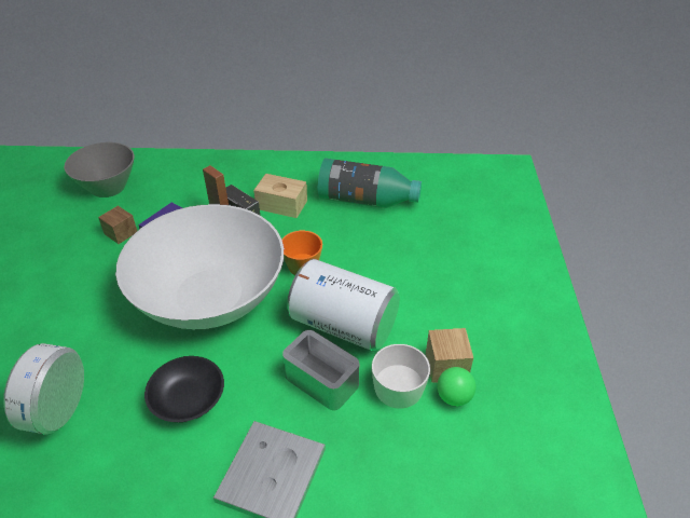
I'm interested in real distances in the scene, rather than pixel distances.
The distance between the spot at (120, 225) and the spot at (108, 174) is 16 centimeters.
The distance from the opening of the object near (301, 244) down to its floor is 3 centimeters.
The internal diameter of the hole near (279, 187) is 2 centimeters.
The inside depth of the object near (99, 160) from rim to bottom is 5 centimeters.
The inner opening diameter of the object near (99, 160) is 9 centimeters.
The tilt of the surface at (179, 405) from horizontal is 0 deg.
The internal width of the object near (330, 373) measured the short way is 3 centimeters.
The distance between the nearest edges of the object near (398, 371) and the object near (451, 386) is 1 centimeter.
